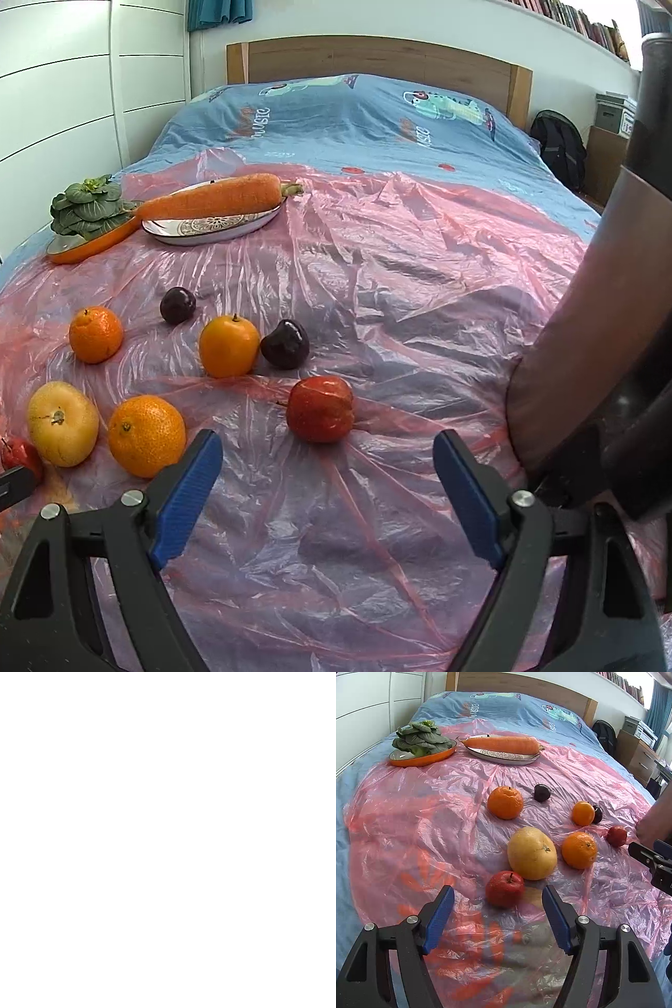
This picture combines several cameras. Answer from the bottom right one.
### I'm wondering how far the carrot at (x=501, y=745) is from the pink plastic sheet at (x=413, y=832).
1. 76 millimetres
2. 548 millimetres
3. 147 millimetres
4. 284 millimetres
4. 284 millimetres

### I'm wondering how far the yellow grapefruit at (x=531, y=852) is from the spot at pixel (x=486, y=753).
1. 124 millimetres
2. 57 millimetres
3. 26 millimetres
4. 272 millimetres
4. 272 millimetres

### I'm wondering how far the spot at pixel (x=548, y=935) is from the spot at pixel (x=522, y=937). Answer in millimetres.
24 millimetres

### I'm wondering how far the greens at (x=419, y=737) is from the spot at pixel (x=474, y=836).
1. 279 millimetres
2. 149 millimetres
1. 279 millimetres

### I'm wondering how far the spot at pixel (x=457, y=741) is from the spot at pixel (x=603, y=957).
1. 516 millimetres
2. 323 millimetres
1. 516 millimetres

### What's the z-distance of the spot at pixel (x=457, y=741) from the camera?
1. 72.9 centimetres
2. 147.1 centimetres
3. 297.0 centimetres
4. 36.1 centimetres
4. 36.1 centimetres

